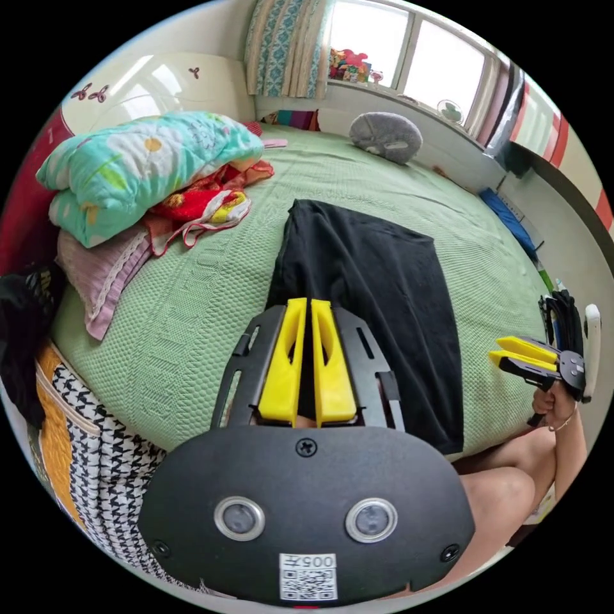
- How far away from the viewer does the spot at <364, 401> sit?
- 2.5 in
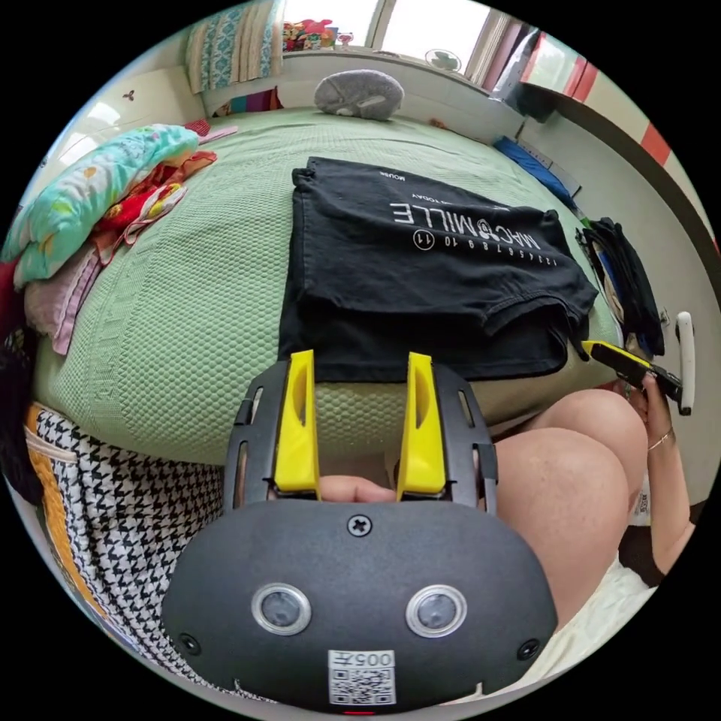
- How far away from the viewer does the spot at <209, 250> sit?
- 7.2 in
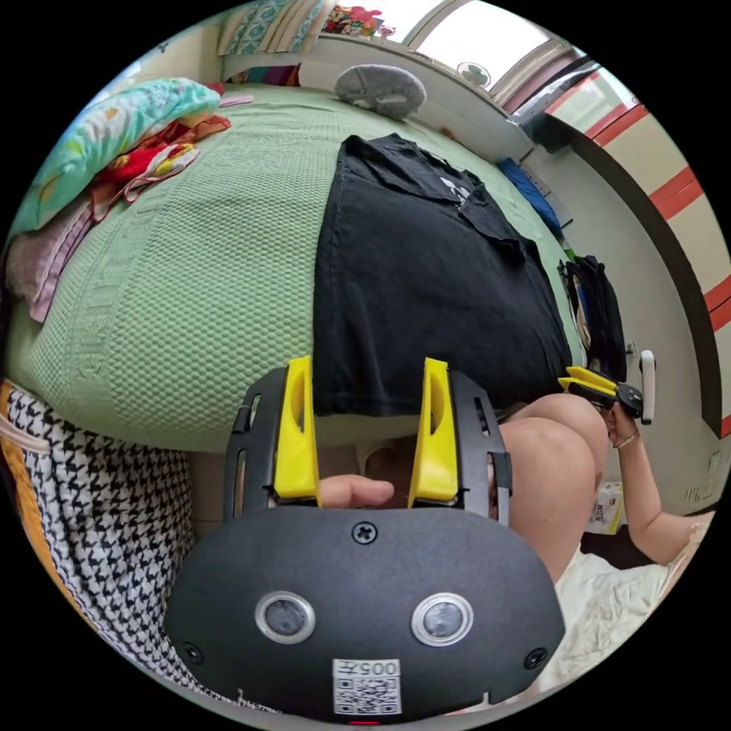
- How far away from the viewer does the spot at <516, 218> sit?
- 19.7 in
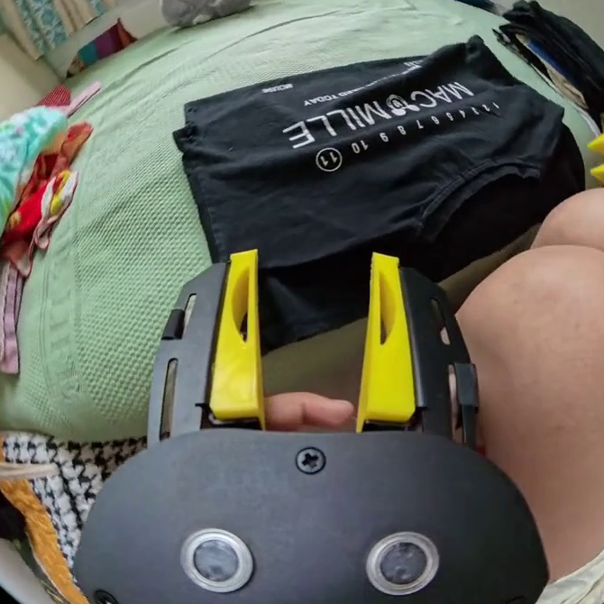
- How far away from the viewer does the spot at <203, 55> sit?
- 14.8 in
